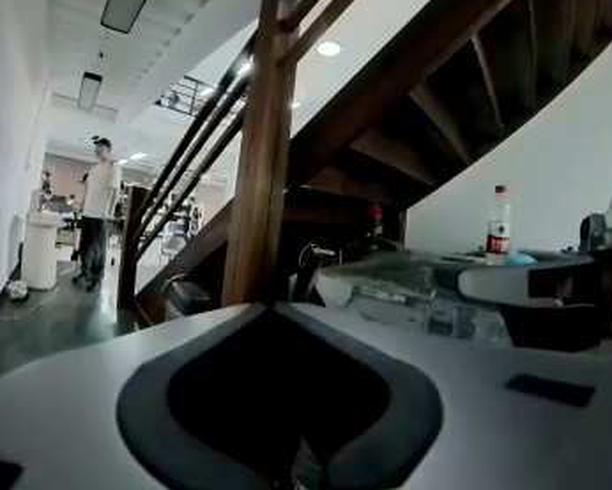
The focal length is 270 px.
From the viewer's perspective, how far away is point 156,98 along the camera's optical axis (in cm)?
235.9

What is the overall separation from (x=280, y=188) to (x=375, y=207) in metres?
0.62

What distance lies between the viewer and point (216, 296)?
1409 millimetres

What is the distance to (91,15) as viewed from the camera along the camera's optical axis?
3.804ft

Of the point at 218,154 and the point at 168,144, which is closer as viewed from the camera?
the point at 218,154

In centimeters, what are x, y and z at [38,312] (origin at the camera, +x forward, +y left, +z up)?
(173.5, 229.6, -75.8)

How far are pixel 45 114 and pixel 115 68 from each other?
5.072ft

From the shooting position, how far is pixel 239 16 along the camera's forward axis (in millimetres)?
1187

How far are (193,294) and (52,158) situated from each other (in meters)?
5.30

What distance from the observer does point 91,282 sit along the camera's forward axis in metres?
2.73

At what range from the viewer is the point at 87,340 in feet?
5.57

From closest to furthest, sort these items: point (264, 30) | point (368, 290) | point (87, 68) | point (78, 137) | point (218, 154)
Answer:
1. point (368, 290)
2. point (264, 30)
3. point (218, 154)
4. point (87, 68)
5. point (78, 137)

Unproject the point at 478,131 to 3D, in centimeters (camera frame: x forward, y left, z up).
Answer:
(142.7, -107.7, 62.8)

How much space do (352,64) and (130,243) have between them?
2.76m

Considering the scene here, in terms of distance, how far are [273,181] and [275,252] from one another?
28.3 centimetres

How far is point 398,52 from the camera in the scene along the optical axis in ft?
2.38

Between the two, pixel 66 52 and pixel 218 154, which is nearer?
pixel 218 154

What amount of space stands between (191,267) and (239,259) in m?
0.73

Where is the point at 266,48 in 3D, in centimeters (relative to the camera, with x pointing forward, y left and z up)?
(94.0, 15.2, 83.8)

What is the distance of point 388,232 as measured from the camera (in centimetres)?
212.1

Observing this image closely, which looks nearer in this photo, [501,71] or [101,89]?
[501,71]

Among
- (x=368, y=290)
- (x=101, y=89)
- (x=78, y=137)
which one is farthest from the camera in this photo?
(x=78, y=137)

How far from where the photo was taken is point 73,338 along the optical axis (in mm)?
1637
